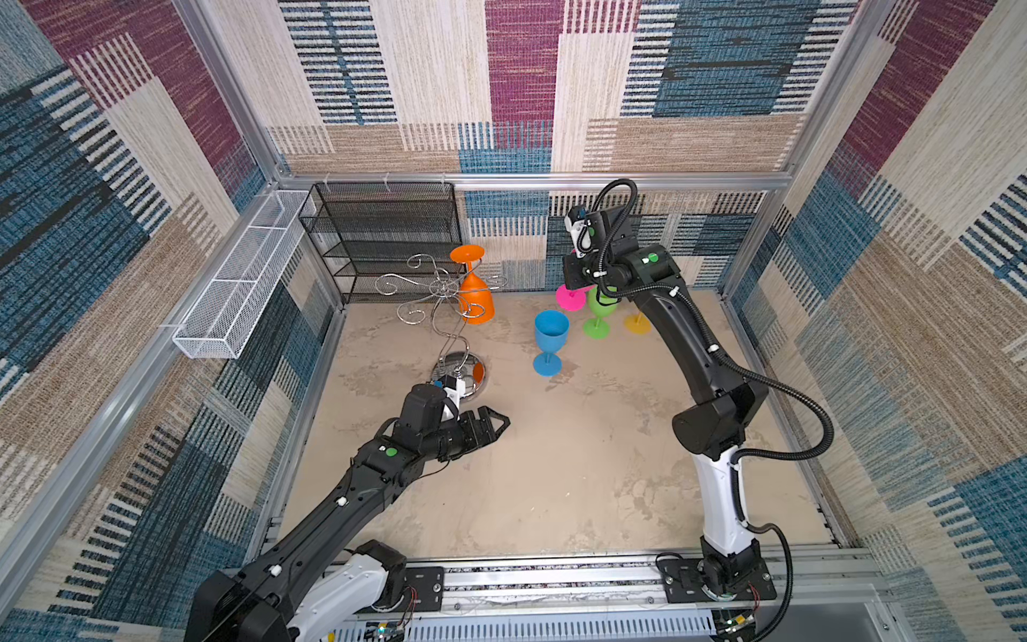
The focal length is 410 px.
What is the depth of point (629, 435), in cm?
95.0
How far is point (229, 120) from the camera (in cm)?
81.9
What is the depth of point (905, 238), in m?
0.697
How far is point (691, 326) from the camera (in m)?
0.567
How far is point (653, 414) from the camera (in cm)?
98.3
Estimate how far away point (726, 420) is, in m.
0.542
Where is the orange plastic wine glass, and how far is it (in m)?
(476, 303), 0.936 m
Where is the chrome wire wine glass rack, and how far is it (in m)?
(445, 292), 0.797 m
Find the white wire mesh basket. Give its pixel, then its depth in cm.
(223, 320), 71.8 cm
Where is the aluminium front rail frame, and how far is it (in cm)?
(491, 600), 73.5 cm
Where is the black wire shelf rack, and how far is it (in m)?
(377, 242), 1.122 m
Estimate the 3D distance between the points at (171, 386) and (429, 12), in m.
0.775
